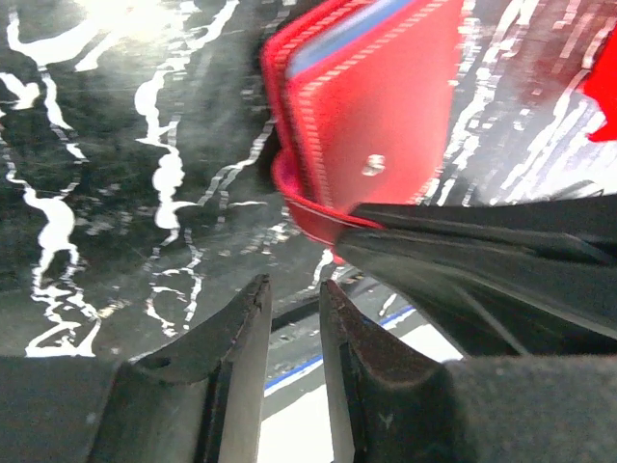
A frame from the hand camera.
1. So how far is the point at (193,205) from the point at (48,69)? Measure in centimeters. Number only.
6.1
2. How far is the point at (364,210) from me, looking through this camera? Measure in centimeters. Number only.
13.2
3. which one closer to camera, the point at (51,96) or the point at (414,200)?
point at (51,96)
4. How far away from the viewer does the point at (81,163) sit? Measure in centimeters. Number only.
10.6
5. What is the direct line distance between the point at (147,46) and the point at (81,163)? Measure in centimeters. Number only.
3.4
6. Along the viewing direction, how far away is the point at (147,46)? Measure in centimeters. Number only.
9.9
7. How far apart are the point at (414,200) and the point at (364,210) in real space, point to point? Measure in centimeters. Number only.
7.7
